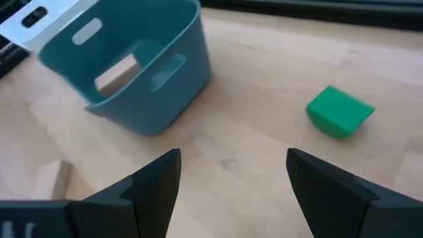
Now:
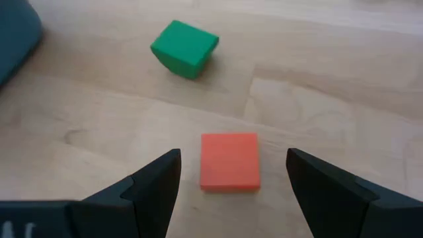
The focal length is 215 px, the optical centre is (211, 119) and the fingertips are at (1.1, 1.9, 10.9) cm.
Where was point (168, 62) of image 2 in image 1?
[319, 122]
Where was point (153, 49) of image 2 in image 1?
[308, 109]
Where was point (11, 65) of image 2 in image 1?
[190, 98]
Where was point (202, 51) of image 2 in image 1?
[357, 119]
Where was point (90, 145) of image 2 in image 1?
[242, 174]
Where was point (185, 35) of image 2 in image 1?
[340, 102]
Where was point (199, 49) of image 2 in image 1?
[354, 117]
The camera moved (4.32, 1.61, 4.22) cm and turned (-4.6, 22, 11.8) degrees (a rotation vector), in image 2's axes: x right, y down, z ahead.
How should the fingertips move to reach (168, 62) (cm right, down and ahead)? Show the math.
In image 1: (319, 122)
Lens distortion: small
With the camera's turn undone = (319, 122) rotated by (4.6, -22, -11.8) degrees = (226, 93)
Disparity in x = 226 - 168 = 58 px
Pixels from centre = 226 - 211 = 15 px
Depth = (focal length · move right - pixels from centre · move ahead) / disparity = (215 · 4.32 - 15 · 4.22) / 58 = (928.8 - 63.3) / 58 = 865.5 / 58 = 14.9 cm
Right of the camera = (x - centre x) · depth / focal length = (168 - 211) · 14.9 / 215 = -3.0 cm
Down from the camera = (y - centre y) · depth / focal length = (62 - 119) · 14.9 / 215 = -4.0 cm
Offset = (right, down, depth) - fingertips = (-3.0, -4.0, 14.9) - (1.1, 1.9, 10.9) = (-4.1, -5.9, 4.0) cm
Between the fingers? no
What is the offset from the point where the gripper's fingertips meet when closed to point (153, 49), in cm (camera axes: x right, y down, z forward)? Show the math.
In image 1: (308, 109)
Lens distortion: small
With the camera's turn undone = (308, 109) rotated by (4.6, -22, -11.8) degrees = (215, 83)
Disparity in x = 215 - 153 = 62 px
Pixels from centre = 215 - 211 = 4 px
Depth = (focal length · move right - pixels from centre · move ahead) / disparity = (215 · 4.32 - 4 · 4.22) / 62 = (928.8 - 16.88) / 62 = 911.92 / 62 = 14.7 cm
Right of the camera = (x - centre x) · depth / focal length = (153 - 211) · 14.7 / 215 = -4.0 cm
Down from the camera = (y - centre y) · depth / focal length = (49 - 119) · 14.7 / 215 = -4.8 cm
Offset = (right, down, depth) - fingertips = (-4.0, -4.8, 14.7) - (1.1, 1.9, 10.9) = (-5.1, -6.7, 3.8) cm
Between the fingers? no
